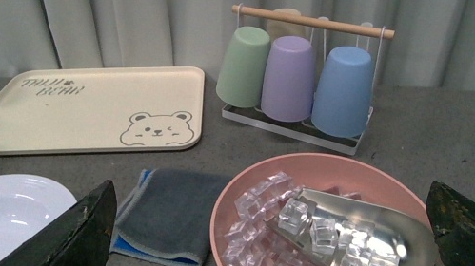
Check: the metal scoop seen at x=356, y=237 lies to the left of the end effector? No
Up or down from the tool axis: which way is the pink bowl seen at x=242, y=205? Down
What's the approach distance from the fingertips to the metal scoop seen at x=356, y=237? 6.1 inches
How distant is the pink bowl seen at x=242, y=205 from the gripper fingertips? 11.4 inches
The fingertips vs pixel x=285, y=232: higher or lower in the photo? Higher
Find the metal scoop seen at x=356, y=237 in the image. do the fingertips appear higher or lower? Higher
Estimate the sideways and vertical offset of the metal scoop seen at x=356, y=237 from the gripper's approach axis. 4.0 inches to the right, then 7.8 inches down
